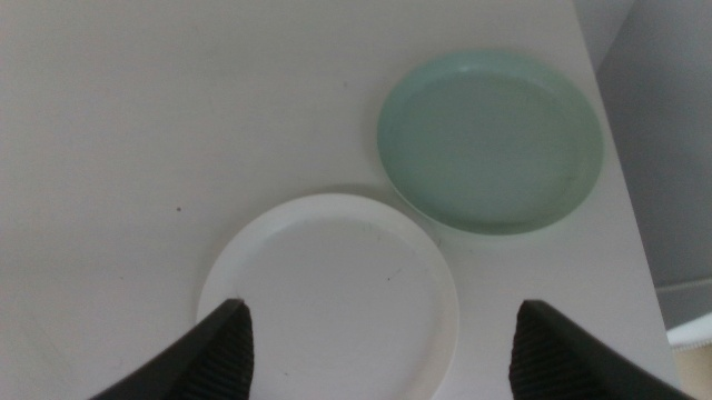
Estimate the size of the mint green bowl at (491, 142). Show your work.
Actual span ≈ 18.6 cm
Opposite edges: (377, 142), (602, 142)
Span in pixels = 602 - 377 = 225 px
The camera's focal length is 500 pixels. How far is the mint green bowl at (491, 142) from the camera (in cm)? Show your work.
Distance from the camera = focal length × actual span / span in pixels = 500 × 18.6 / 225 = 41.3 cm
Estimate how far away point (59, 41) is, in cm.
51.3
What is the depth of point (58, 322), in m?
0.382
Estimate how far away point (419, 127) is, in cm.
44.5
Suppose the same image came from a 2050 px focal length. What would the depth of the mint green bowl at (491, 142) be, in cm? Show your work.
Distance from the camera = focal length × actual span / span in pixels = 2050 × 18.6 / 225 = 169.5 cm
